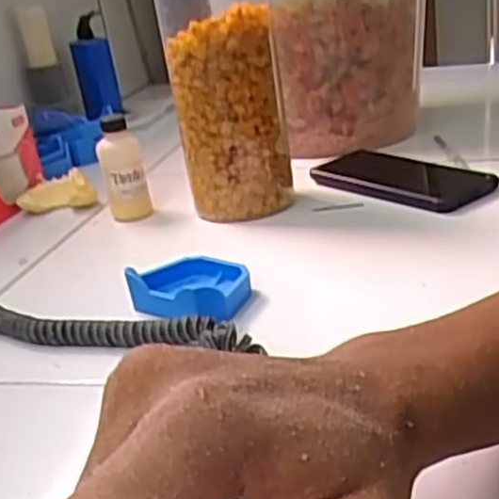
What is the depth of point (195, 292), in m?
0.486
